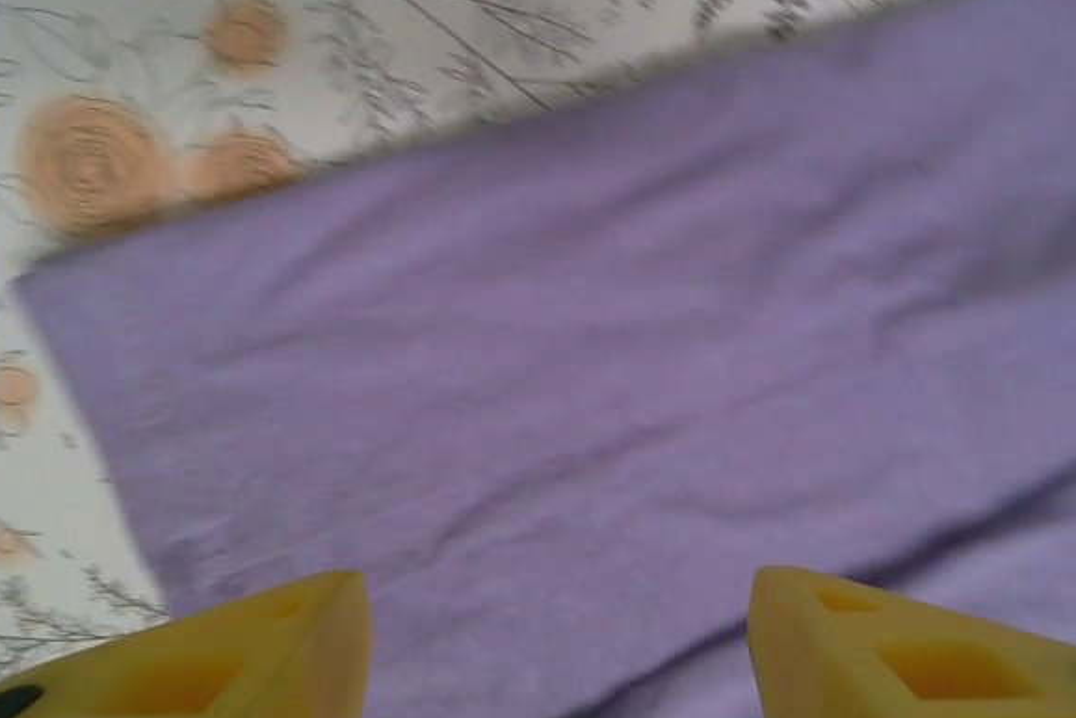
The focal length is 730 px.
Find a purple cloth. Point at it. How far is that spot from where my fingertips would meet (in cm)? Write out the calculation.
Where the fingertips would meet: pixel (561, 601), depth ≈ 9.4 cm
Purple cloth: pixel (554, 372), depth ≈ 21.4 cm
Forward = object depth − fingertip depth = 21.4 − 9.4 = 12.0 cm
Right of the fingertips ≈ 0.0 cm
Down from the fingertips ≈ -2.3 cm
Distance = √(forward² + right² + down²) = √(12.0² + 0.0² + (-2.3)²) = 12.2 cm
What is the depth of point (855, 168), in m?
0.212
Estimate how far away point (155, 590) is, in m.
0.214
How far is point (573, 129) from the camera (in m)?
0.205
